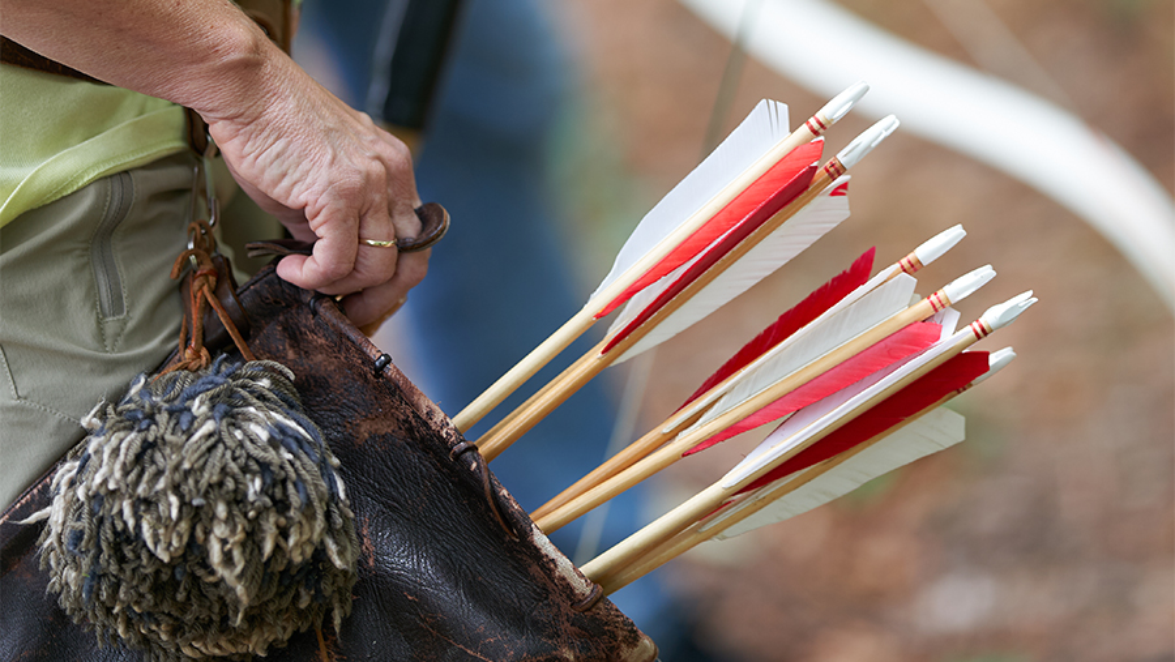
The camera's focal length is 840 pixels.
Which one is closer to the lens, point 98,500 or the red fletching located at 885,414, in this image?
Point 98,500.
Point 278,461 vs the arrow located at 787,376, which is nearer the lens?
Looks like point 278,461.
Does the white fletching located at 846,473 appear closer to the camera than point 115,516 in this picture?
No
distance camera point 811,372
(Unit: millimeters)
The camera is 354 millimetres from point 811,372.
